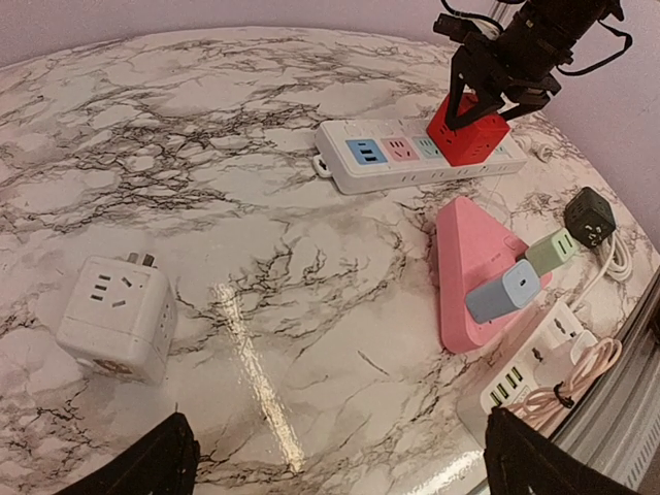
From the camera's own point of view, is the white plug at (118, 324) toward its right or left? Left.
If objects in the photo were listed from top to bottom, which of the pink triangular socket block at (477, 248) or the white plug at (118, 324) would come earlier? The pink triangular socket block.
Reading the scene right to left like a line of text, which comes first, the white plug at (118, 324) or the pink triangular socket block at (477, 248)? The pink triangular socket block.
Which statement about distance from the camera is false: the white plug at (118, 324) is nearer or the pink triangular socket block at (477, 248) is nearer? The pink triangular socket block is nearer.
If the gripper swept sideways toward the pink triangular socket block at (477, 248), which of its sides, left or right, would the gripper reach last, as seen from the camera? Right.
